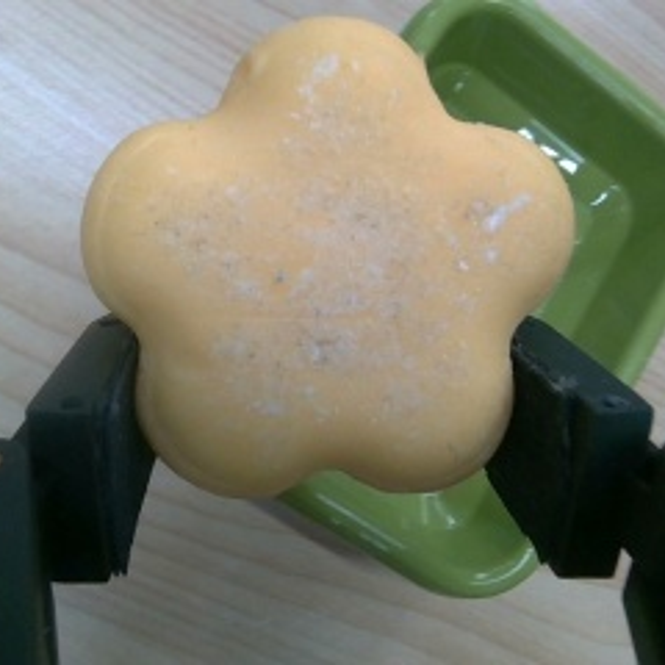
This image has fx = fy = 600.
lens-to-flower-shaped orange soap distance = 2.9 in
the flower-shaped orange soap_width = 2.4 in
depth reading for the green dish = 5.9 in
